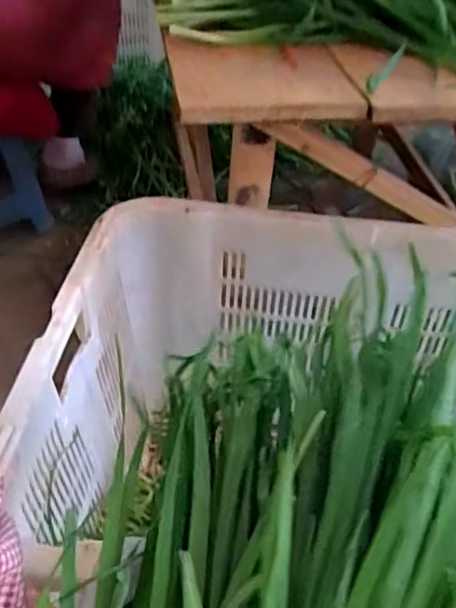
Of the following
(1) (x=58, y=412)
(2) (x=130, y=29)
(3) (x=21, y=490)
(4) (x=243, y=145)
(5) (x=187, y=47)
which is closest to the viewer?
(3) (x=21, y=490)

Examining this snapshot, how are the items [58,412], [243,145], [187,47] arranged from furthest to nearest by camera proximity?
[243,145], [187,47], [58,412]

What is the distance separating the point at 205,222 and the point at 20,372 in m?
0.303

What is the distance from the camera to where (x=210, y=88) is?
2.035 feet

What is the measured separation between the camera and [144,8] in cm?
144.9

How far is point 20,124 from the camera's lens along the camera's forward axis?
43.62 inches

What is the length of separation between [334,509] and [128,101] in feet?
4.218

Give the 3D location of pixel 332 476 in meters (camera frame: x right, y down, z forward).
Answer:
(0.053, 0.088, 0.305)

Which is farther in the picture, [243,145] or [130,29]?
[130,29]

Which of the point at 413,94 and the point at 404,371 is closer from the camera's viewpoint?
the point at 404,371

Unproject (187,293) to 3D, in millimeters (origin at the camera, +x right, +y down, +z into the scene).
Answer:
(-53, -12, 791)

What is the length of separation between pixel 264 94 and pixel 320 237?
189mm

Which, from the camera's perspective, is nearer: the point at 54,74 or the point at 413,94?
the point at 413,94

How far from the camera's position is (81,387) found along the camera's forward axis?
2.050 ft

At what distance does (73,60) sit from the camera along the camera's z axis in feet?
3.423

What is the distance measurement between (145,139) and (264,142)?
0.703m

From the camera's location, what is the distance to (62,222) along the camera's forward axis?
1.330 metres

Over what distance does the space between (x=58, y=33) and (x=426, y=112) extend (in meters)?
0.601

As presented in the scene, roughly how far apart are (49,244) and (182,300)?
603mm

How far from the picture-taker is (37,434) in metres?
0.509

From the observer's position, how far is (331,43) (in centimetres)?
71.4

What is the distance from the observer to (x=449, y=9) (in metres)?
0.713

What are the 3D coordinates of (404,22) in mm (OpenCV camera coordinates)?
(198, -313, 698)
